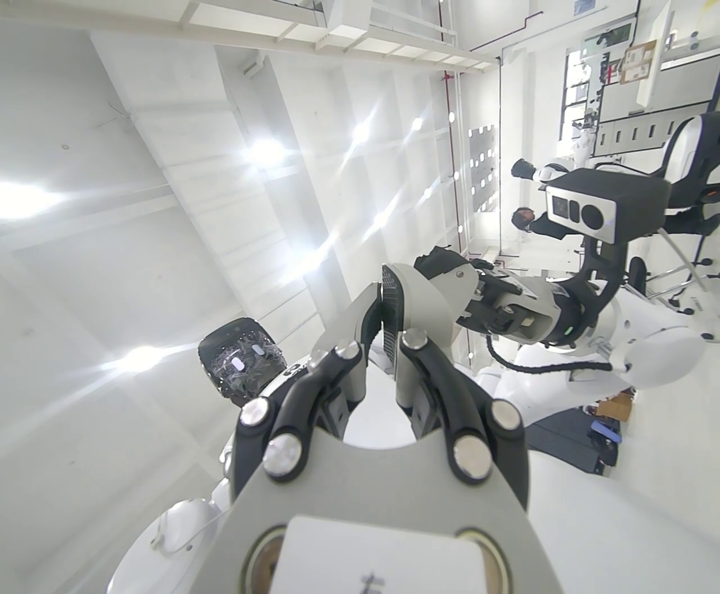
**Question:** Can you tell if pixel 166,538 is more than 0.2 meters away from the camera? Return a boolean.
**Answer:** true

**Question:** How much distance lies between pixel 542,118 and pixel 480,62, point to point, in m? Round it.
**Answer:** Roughly 1.98 meters in a straight line.

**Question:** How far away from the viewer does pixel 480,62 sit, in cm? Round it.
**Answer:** Maybe 592 centimeters.

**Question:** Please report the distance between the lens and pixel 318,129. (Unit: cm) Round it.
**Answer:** Roughly 434 centimeters from the viewpoint.

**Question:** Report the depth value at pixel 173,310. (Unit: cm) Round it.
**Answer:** The depth is 357 centimeters.

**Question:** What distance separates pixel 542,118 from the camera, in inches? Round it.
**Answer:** Somewhere near 228 inches.

